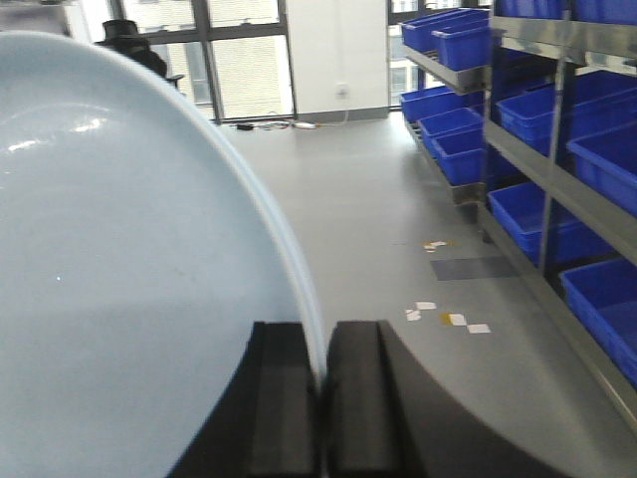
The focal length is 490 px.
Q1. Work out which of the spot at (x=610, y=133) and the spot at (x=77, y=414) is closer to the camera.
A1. The spot at (x=77, y=414).

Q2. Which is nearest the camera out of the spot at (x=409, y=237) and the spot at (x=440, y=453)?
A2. The spot at (x=440, y=453).

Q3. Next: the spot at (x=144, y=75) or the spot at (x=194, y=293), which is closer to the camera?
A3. The spot at (x=144, y=75).

